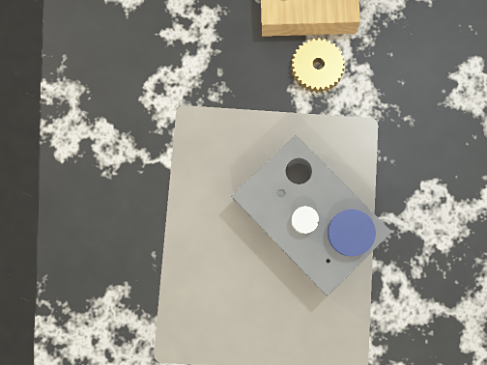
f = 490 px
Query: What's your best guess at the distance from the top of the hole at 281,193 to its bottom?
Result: Around 0.3 cm
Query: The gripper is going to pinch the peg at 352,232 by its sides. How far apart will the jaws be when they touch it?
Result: Around 4.3 cm
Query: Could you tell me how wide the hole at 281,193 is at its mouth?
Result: Around 0.8 cm
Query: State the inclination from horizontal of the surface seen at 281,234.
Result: Around 0 degrees
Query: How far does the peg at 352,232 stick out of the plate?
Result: Around 1.2 cm
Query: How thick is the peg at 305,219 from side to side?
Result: Around 2.5 cm
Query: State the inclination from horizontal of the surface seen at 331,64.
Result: Around 0 degrees
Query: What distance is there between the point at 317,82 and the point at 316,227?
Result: Around 15.5 cm
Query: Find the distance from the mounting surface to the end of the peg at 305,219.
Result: Around 1.2 cm
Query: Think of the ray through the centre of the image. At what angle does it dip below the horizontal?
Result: Around 81 degrees
